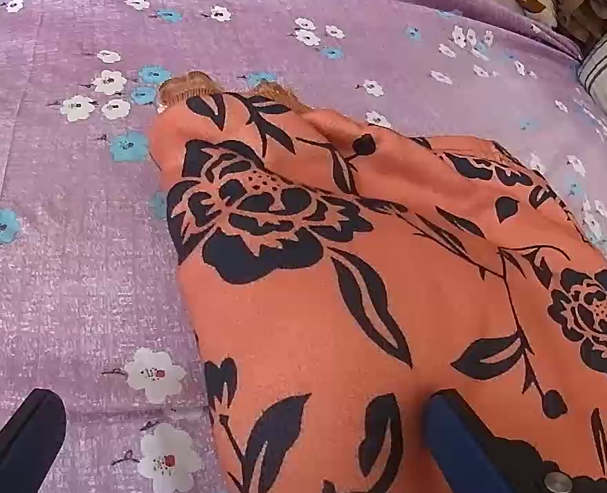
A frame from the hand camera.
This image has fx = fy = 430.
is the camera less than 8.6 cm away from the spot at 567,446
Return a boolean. False
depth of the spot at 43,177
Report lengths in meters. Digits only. 0.189
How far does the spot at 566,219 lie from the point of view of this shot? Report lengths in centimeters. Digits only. 21.0
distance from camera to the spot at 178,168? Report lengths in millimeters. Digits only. 158
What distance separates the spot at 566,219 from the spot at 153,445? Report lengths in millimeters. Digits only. 235
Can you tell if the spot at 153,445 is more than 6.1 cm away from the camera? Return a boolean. True
